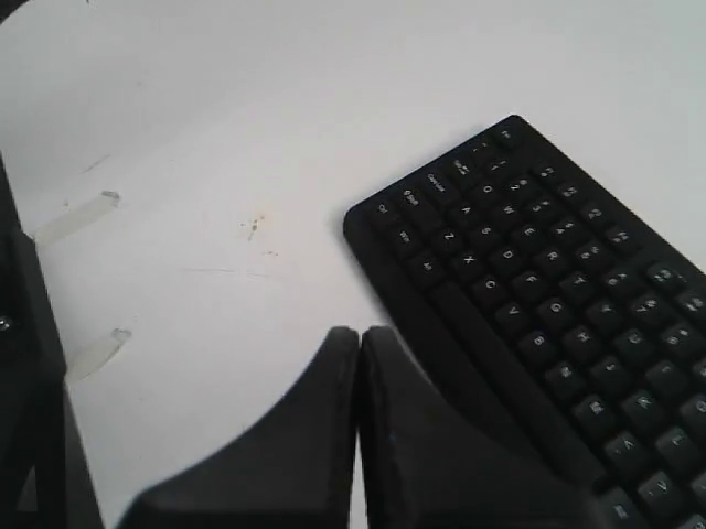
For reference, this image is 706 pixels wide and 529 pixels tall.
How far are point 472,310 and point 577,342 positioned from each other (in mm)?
52

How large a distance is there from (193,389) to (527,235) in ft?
0.662

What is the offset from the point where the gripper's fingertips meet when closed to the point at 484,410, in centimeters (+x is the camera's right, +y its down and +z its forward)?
(6.1, 4.6, 13.9)

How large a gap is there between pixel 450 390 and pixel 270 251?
0.140 m

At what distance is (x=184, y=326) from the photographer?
1.041 feet

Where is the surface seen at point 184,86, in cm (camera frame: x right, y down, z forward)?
(-13.4, -12.5, 43.9)

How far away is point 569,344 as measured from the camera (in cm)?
26.7

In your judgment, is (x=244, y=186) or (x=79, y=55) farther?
(x=79, y=55)

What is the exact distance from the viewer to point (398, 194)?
334 mm

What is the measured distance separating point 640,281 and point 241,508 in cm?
27.8

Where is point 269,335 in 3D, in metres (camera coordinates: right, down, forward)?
(-0.047, 0.053, 0.308)

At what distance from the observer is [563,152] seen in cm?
33.5

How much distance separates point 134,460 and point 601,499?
22.0 centimetres

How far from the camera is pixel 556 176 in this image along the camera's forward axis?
1.056ft

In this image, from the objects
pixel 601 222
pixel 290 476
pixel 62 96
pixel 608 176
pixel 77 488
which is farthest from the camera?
pixel 62 96

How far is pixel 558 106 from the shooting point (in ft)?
1.243

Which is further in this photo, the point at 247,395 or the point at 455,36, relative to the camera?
the point at 455,36

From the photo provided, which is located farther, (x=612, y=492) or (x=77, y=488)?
(x=77, y=488)

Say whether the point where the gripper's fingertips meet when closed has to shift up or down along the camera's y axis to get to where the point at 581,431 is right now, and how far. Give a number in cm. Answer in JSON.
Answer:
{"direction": "down", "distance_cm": 5.0}

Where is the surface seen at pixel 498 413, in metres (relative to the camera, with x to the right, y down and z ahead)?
(0.068, 0.081, 0.257)

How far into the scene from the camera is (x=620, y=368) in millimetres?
256

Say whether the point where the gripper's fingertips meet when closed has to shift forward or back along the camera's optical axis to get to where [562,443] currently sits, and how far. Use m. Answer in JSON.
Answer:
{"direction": "forward", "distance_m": 0.122}

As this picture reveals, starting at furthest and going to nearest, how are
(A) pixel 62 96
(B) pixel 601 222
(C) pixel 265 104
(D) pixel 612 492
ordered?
1. (A) pixel 62 96
2. (C) pixel 265 104
3. (B) pixel 601 222
4. (D) pixel 612 492

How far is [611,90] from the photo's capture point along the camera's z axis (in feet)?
1.248

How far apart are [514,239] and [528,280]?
26mm

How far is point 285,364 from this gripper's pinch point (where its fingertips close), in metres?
0.184

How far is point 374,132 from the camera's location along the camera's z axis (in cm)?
38.8
